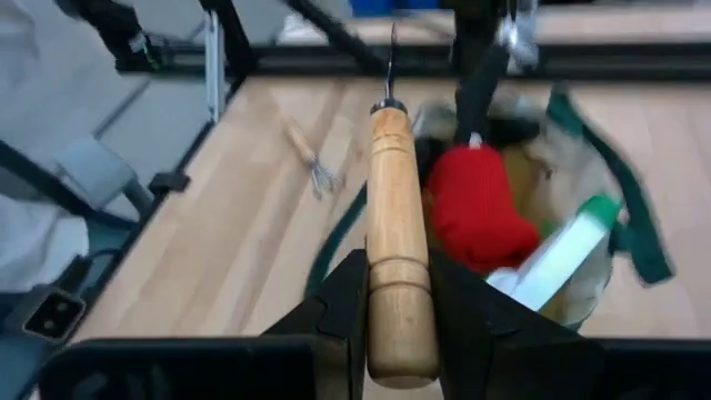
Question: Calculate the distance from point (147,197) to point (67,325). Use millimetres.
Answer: 179 mm.

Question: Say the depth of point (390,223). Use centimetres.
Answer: 10.0 cm.

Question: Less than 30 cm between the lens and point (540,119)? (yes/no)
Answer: Yes.

